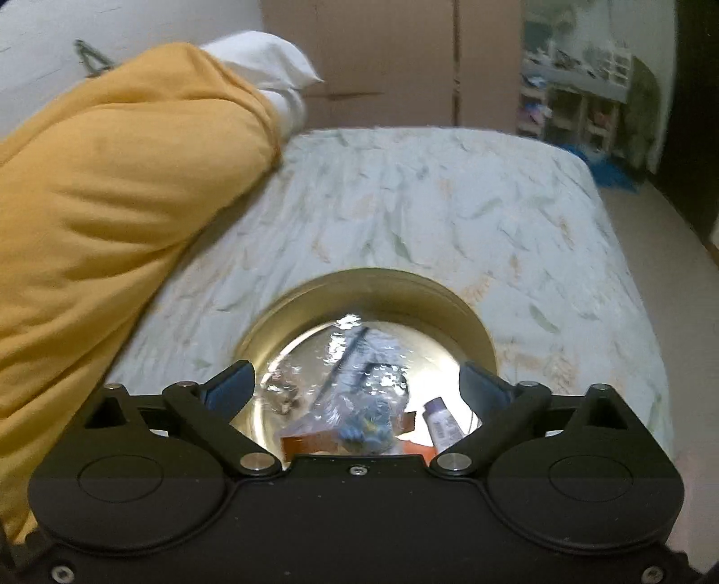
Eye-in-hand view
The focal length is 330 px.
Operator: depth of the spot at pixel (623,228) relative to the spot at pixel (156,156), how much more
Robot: 1081 mm
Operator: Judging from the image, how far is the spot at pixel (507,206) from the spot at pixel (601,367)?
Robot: 348 mm
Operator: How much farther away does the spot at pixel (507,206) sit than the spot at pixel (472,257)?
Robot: 83 mm
